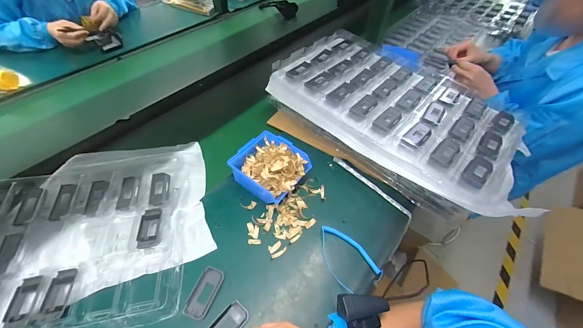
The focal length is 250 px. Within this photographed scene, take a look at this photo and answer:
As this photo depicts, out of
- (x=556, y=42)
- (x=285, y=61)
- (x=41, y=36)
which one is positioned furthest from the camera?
(x=41, y=36)

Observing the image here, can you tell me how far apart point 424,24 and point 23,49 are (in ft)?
5.052

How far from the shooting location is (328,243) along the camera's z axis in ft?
1.578

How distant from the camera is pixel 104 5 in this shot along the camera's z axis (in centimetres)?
91.4

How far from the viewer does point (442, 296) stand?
35.6 centimetres

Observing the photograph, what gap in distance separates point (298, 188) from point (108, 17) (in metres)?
0.977

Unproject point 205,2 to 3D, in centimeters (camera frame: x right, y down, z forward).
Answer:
(-37.6, -70.7, 110.9)

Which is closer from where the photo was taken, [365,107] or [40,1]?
[365,107]

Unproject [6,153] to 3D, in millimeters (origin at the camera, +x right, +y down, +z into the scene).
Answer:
(-739, -26, 658)

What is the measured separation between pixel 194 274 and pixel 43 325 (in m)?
0.213

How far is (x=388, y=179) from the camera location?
1.782 feet

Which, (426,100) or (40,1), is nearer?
(426,100)

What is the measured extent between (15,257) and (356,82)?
2.398 feet

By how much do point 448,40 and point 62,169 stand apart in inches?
53.87

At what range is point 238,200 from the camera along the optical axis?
525mm

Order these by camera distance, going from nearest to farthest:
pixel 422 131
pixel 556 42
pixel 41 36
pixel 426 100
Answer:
pixel 422 131, pixel 426 100, pixel 556 42, pixel 41 36

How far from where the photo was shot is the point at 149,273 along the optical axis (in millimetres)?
428

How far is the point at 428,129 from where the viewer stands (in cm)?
51.0

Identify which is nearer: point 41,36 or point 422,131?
point 422,131

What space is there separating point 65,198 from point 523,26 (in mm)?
1797

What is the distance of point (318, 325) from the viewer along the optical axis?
405 mm

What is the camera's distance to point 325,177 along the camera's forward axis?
0.578 metres

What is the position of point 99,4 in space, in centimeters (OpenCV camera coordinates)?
(-69.1, -57.4, 91.1)
